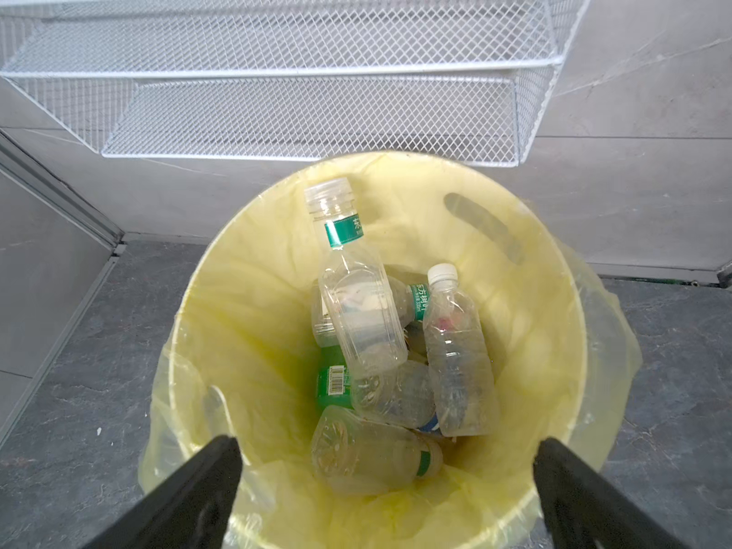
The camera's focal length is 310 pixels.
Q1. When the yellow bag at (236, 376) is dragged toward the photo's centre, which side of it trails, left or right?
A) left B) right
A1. A)

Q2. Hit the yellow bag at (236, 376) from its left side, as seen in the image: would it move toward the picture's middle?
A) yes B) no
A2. A)

